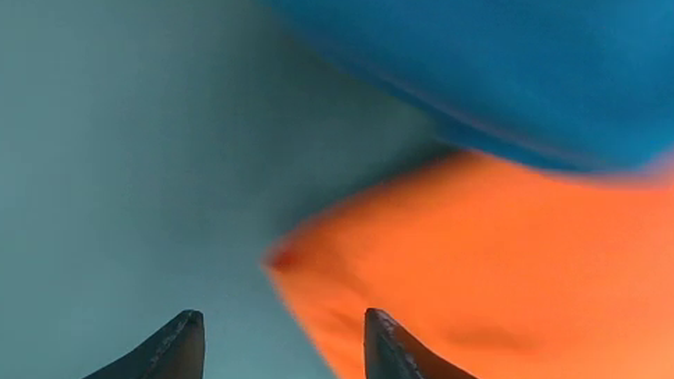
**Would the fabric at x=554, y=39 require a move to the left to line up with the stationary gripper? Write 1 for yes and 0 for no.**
1

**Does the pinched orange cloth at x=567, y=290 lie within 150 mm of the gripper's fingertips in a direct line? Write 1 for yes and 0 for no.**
1

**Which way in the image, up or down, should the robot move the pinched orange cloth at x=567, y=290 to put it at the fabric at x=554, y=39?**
Up

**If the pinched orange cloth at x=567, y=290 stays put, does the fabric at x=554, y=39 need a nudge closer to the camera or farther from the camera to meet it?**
Farther

